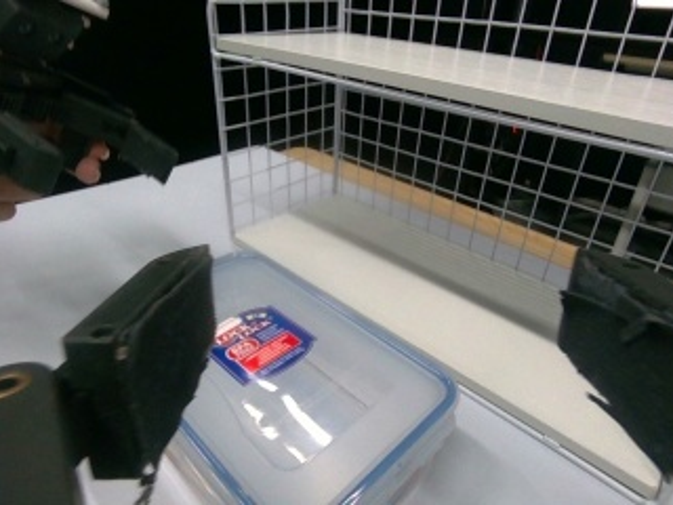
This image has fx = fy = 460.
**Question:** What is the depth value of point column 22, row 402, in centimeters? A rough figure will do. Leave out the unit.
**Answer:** 5

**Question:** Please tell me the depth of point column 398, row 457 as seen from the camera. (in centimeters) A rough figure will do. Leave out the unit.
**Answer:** 20

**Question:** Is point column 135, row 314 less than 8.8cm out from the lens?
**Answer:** yes

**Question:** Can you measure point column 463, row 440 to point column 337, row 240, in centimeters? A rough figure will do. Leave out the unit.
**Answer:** 24

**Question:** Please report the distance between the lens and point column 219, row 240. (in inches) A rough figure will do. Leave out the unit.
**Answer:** 19

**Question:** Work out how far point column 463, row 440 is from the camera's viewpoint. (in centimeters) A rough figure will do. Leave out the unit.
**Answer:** 28

